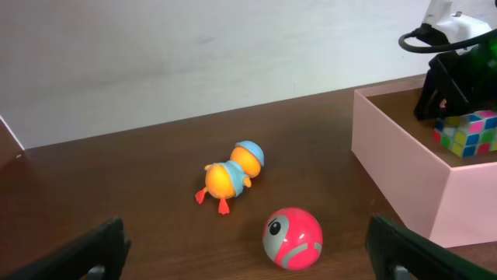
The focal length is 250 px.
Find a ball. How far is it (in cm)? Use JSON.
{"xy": [292, 236], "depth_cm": 22.5}
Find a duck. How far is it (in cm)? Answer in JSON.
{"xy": [230, 175], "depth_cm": 33.6}
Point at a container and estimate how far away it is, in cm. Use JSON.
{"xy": [396, 175], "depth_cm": 27.1}
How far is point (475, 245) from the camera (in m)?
0.238
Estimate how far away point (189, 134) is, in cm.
55.5
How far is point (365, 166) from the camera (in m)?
0.358
